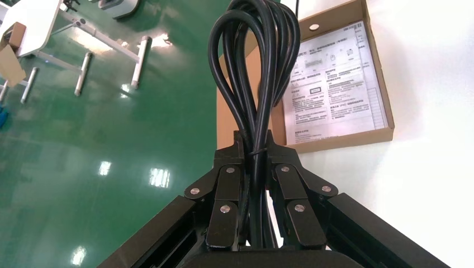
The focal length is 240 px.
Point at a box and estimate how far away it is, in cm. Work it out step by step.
Location: (12, 72)
Endpoints: (12, 25), (12, 86)
Size in pixels = 86 - 25 = 61 px
True size ≈ 42.1 cm
Distance from the camera = focal length * true size / size in pixels = 240 * 42.1 / 61 = 165.6 cm
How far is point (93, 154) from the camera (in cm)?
204.3
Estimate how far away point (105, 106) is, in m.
2.124
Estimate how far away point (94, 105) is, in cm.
219.8
